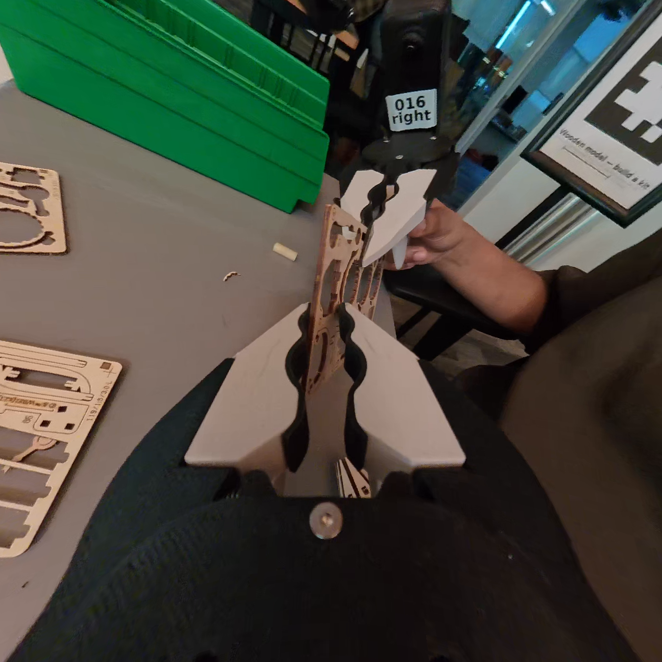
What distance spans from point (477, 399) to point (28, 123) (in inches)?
20.16

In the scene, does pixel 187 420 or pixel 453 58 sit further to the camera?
pixel 453 58

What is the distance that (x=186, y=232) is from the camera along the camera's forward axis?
0.834 ft

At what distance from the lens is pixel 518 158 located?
91.93 inches

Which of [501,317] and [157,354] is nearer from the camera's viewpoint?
[157,354]

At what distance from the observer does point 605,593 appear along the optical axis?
6.91 inches

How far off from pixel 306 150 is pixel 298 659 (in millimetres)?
335

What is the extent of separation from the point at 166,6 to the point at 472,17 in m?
6.390

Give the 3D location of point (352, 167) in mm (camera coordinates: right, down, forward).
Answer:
(18, -138, 234)

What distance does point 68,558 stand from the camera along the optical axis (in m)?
0.122

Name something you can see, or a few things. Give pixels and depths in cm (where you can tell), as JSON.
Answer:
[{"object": "green bin", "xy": [179, 89], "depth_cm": 24.5}, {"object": "grey table", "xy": [161, 286], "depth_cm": 21.4}, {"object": "laser-cut wooden sheet", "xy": [333, 272]}]

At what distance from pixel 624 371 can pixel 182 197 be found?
0.417 meters

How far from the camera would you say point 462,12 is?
423.6 cm

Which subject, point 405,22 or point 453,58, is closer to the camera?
point 405,22

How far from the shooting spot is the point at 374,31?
1419mm

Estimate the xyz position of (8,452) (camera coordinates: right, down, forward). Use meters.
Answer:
(-0.151, 0.057, 0.130)

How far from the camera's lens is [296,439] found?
0.071 meters

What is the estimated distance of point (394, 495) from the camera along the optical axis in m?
0.057
